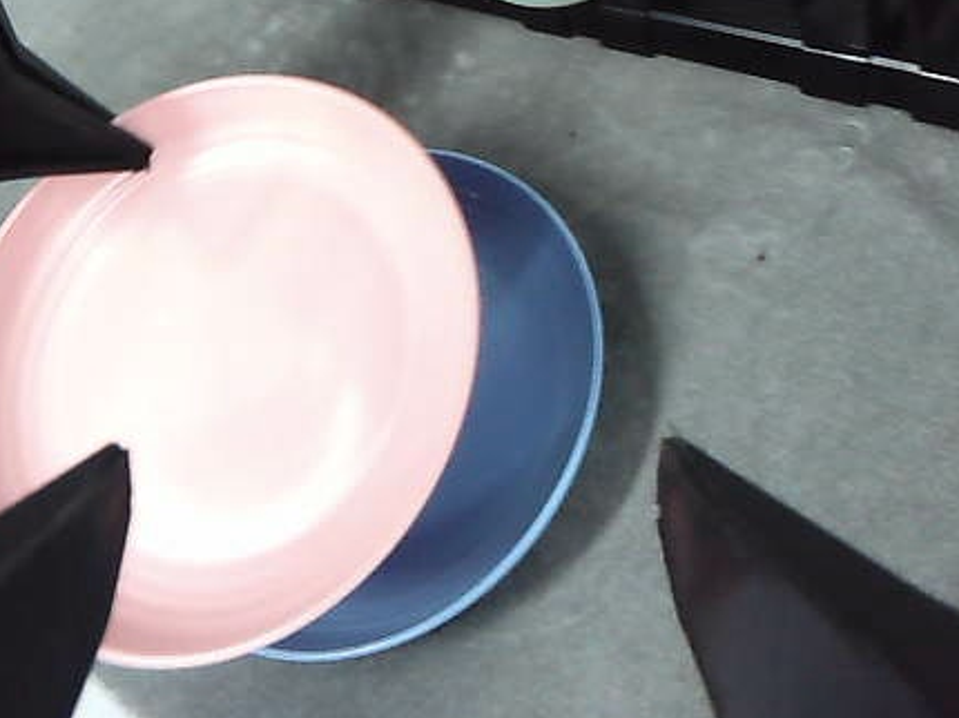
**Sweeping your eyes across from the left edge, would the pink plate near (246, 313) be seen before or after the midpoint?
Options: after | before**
before

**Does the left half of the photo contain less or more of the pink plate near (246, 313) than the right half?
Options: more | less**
more

